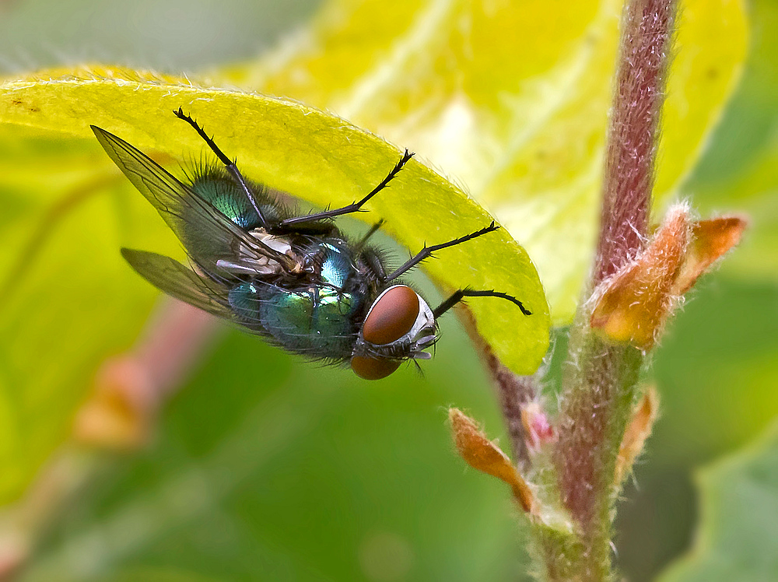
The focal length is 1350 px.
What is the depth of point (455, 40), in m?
0.048
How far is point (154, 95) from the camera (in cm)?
3.2
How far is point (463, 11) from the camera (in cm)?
4.8
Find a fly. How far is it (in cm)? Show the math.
Position in the image: (285, 264)
Opposite edges: (92, 127), (530, 313)
Size in the image = sqrt((530 - 92)^2 + (313 - 127)^2) = 476 px
Physical size ≈ 1.5 cm
Distance = focal length * physical size / size in the image = 1350 * 1.5 / 476 = 4.3 cm
